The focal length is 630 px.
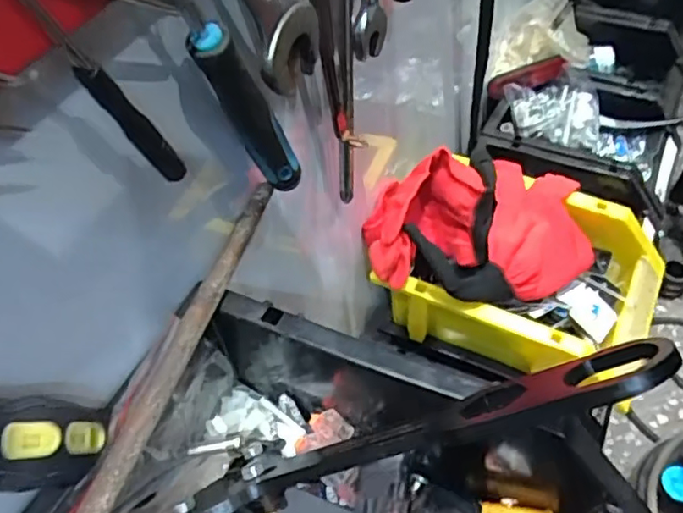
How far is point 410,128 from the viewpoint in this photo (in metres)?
0.652

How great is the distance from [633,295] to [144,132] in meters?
0.357

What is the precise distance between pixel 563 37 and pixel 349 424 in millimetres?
490

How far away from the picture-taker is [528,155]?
1.907ft

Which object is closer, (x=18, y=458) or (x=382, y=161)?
(x=18, y=458)

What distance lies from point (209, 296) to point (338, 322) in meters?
0.234

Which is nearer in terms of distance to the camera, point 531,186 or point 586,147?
point 531,186

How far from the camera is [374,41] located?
0.285 m

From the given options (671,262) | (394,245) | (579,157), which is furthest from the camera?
(671,262)

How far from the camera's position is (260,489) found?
0.707 feet

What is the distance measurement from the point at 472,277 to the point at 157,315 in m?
0.238

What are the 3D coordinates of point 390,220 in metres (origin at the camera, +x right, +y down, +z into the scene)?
(0.030, -0.022, 0.379)

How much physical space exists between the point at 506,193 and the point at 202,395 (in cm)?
25.6

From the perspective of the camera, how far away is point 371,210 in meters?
0.421

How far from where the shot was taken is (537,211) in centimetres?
41.9

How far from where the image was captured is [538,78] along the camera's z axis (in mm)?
649

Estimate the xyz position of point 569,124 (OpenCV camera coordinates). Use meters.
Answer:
(0.227, -0.131, 0.618)

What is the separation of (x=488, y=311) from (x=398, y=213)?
0.084 m

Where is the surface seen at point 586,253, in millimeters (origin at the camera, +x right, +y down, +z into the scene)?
(166, -2, 422)

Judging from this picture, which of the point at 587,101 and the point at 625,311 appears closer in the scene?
the point at 625,311

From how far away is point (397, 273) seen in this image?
1.295 feet

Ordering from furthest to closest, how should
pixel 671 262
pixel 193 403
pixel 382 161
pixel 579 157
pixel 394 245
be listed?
1. pixel 671 262
2. pixel 579 157
3. pixel 382 161
4. pixel 394 245
5. pixel 193 403

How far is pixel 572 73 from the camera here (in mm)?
635
